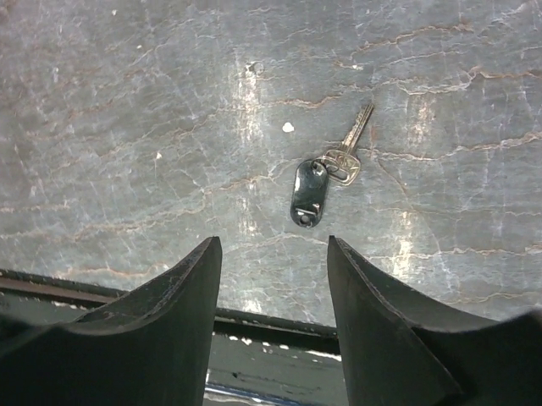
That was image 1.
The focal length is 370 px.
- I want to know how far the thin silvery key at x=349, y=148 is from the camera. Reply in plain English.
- The range from the camera to the thin silvery key at x=349, y=148 is 23.0 cm.
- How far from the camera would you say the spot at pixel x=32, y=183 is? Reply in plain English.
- The spot at pixel x=32, y=183 lies at roughly 30.7 cm from the camera.
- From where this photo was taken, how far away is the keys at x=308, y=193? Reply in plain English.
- The picture puts the keys at x=308, y=193 at a depth of 24.4 cm.
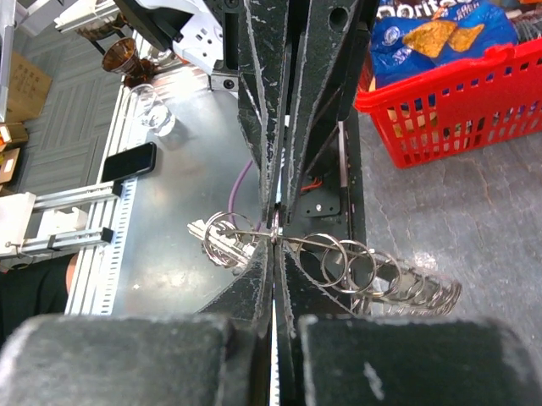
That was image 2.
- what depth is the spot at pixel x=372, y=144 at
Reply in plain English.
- Measured from the camera, the spot at pixel x=372, y=144 is 63.5 cm away.
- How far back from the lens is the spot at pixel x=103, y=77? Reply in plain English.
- Looking through the camera, the spot at pixel x=103, y=77 is about 251.7 cm away.
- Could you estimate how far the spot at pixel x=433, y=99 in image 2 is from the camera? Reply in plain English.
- As far as I can tell, the spot at pixel x=433, y=99 in image 2 is 42.6 cm from the camera.
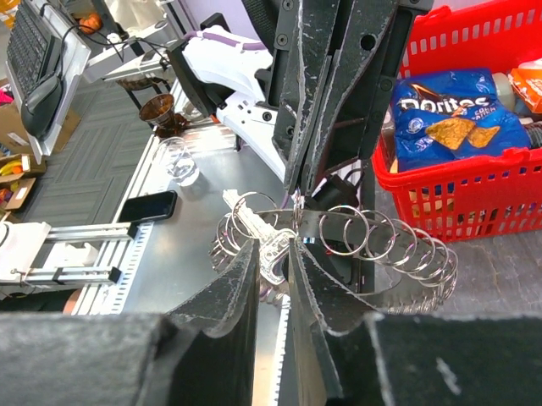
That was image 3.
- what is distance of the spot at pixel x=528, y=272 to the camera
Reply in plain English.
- From the viewpoint of this photo, the spot at pixel x=528, y=272 is 53.5 cm away.
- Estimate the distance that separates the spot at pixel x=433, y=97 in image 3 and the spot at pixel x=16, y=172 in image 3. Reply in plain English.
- A straight line from the spot at pixel x=433, y=97 in image 3 to the spot at pixel x=16, y=172 in image 3 would be 277.7 cm long.
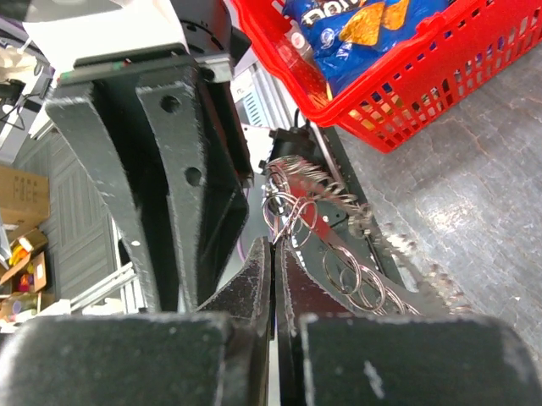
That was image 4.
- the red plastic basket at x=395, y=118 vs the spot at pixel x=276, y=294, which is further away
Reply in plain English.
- Of the red plastic basket at x=395, y=118 and the spot at pixel x=276, y=294, the one sitting further away is the red plastic basket at x=395, y=118.
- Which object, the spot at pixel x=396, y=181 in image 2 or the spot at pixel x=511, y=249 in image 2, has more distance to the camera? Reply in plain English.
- Between the spot at pixel x=396, y=181 in image 2 and the spot at pixel x=511, y=249 in image 2, the object deeper in the scene is the spot at pixel x=396, y=181 in image 2.
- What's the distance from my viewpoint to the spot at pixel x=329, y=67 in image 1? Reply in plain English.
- The camera is separated from the spot at pixel x=329, y=67 in image 1 by 21.8 cm.
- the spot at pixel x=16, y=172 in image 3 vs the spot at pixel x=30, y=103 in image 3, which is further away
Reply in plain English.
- Checking the spot at pixel x=16, y=172 in image 3 against the spot at pixel x=30, y=103 in image 3, the farther from the camera turns out to be the spot at pixel x=16, y=172 in image 3.
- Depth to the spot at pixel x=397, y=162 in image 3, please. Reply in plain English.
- The z-distance from the camera to the spot at pixel x=397, y=162 in image 3 is 54.1 cm.
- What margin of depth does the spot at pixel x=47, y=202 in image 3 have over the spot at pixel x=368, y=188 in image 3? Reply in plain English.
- The camera's distance to the spot at pixel x=47, y=202 in image 3 is greater than its distance to the spot at pixel x=368, y=188 in image 3 by 170.1 cm.
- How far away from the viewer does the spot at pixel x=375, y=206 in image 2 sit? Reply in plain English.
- The distance from the camera to the spot at pixel x=375, y=206 in image 2 is 59.0 cm.
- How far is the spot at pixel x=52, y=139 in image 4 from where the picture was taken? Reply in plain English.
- The camera depth at the spot at pixel x=52, y=139 in image 4 is 298.3 cm.
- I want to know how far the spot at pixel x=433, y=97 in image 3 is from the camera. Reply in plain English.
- Relative to the camera, the spot at pixel x=433, y=97 in image 3 sits at a depth of 58.0 cm.
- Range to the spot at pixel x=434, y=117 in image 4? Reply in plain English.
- The spot at pixel x=434, y=117 in image 4 has a depth from the camera of 54.7 cm.
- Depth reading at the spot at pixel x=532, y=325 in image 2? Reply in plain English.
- The camera is separated from the spot at pixel x=532, y=325 in image 2 by 45.0 cm.
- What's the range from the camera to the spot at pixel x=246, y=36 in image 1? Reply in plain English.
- Relative to the camera, the spot at pixel x=246, y=36 in image 1 sits at a depth of 22.3 cm.
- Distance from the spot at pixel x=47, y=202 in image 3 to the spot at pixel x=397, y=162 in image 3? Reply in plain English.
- Measured point to point, the spot at pixel x=397, y=162 in image 3 and the spot at pixel x=47, y=202 in image 3 are 250.2 cm apart.
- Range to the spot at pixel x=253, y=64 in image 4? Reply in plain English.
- The distance between the lens and the spot at pixel x=253, y=64 in image 4 is 79.2 cm.
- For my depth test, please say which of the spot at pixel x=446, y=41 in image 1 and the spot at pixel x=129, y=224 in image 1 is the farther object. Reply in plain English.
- Between the spot at pixel x=446, y=41 in image 1 and the spot at pixel x=129, y=224 in image 1, the greater distance from the camera belongs to the spot at pixel x=129, y=224 in image 1.
